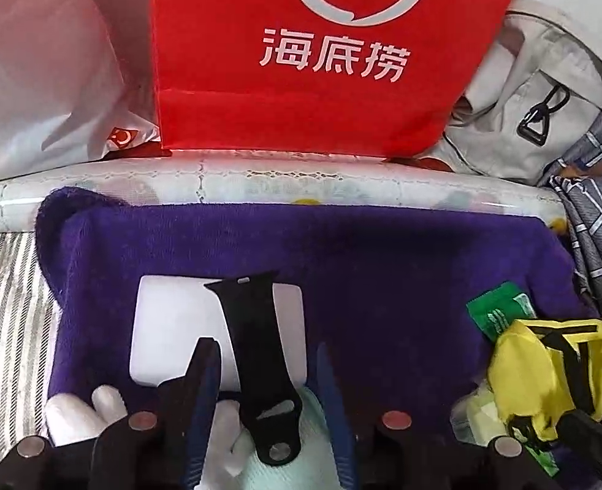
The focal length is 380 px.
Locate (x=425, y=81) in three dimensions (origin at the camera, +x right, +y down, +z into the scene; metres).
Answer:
(0.090, -0.115, 0.240)

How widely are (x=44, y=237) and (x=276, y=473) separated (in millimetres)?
163

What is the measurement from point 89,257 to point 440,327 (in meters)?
0.21

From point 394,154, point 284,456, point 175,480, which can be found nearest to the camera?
point 175,480

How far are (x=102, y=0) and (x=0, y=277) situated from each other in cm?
19.5

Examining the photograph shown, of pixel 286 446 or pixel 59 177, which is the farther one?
pixel 59 177

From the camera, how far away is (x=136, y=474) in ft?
0.19

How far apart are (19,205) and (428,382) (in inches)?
10.46

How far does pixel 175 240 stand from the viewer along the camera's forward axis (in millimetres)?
186

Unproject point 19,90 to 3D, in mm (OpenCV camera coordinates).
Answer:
(-146, -83, 145)

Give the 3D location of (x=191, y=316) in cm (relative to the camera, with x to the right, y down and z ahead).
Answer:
(-4.9, 3.2, 16.2)

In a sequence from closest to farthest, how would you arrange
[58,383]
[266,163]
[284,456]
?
[58,383] < [284,456] < [266,163]

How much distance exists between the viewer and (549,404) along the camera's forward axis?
0.16 m

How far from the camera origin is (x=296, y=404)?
0.16 meters

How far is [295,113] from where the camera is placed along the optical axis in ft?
0.82

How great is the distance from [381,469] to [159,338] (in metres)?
0.12

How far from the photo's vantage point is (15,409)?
14.2 cm

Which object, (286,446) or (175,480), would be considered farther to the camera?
(286,446)

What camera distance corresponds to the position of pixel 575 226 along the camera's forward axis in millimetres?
278

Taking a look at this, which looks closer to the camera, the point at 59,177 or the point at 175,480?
the point at 175,480

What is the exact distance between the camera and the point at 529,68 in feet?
0.83

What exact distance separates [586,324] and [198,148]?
0.30 meters

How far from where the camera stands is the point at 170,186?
0.20 m
